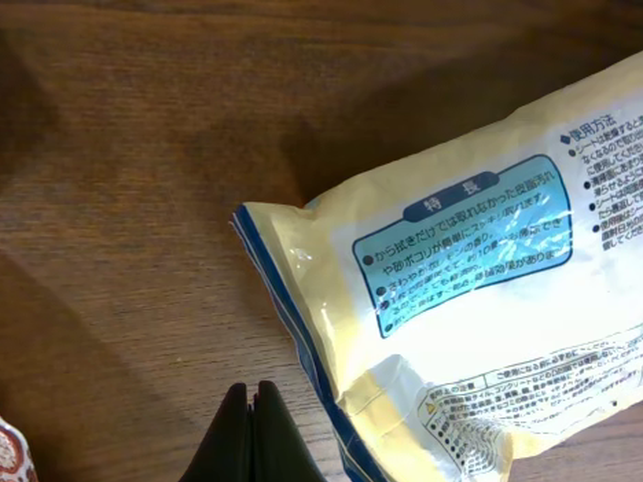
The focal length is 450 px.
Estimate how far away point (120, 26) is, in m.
0.115
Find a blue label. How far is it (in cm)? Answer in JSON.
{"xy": [482, 234], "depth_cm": 11.6}
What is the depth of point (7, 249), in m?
0.125
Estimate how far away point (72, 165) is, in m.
0.123
